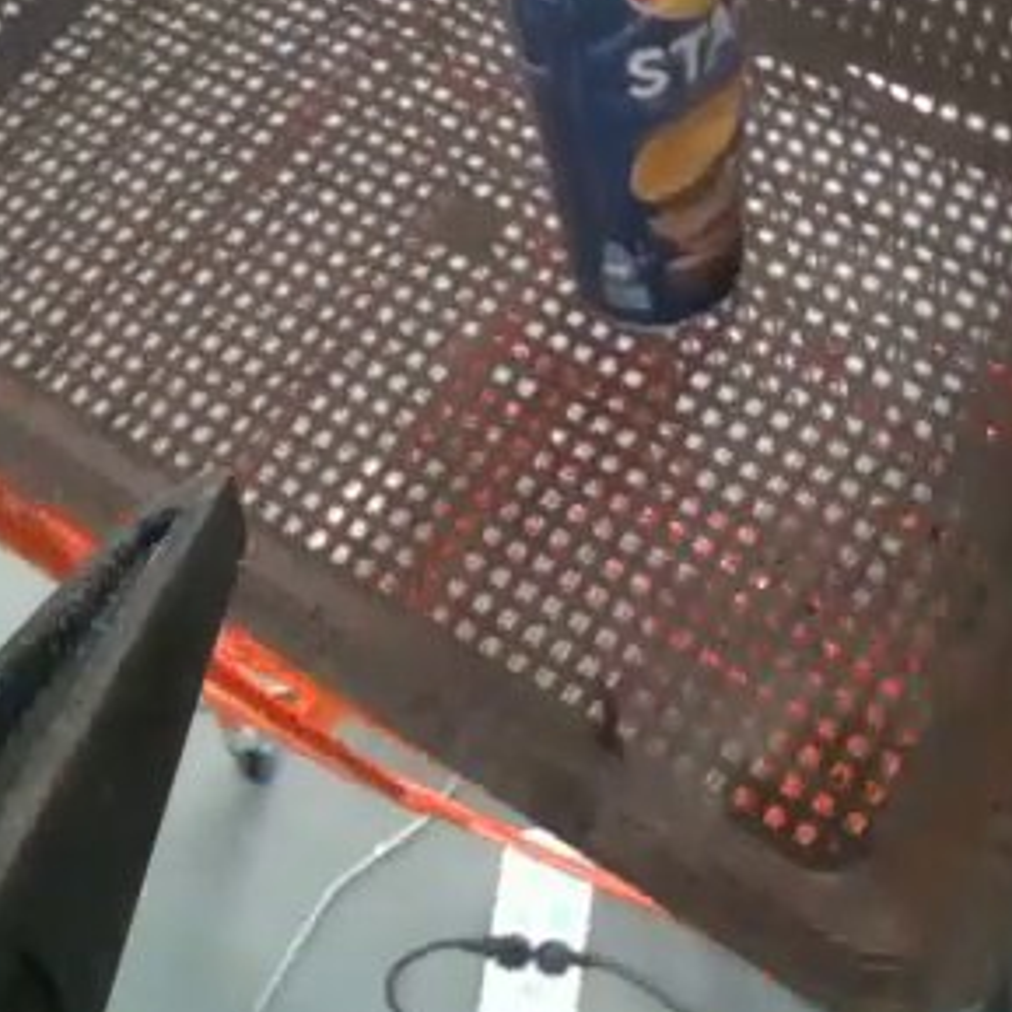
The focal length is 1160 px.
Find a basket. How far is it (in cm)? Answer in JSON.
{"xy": [117, 187], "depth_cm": 46.0}
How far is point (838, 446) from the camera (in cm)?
40.4
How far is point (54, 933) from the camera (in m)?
0.083
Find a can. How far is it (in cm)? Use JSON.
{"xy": [621, 8], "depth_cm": 28.3}
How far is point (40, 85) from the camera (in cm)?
47.6
